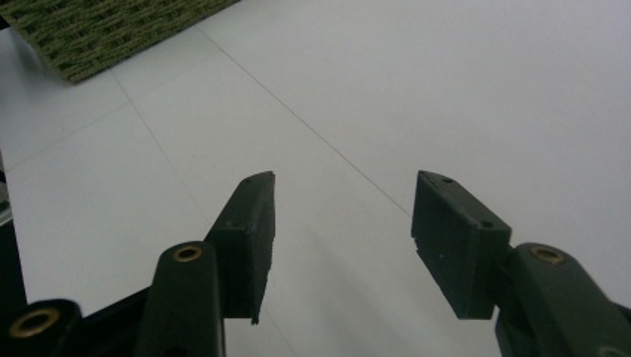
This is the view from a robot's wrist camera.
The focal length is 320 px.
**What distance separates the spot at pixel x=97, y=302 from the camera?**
7.2 inches

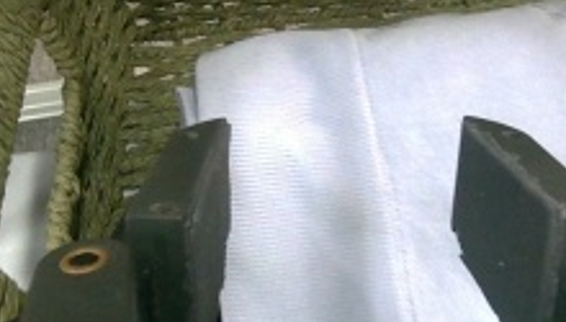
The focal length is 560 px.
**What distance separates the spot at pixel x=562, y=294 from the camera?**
2.9 inches

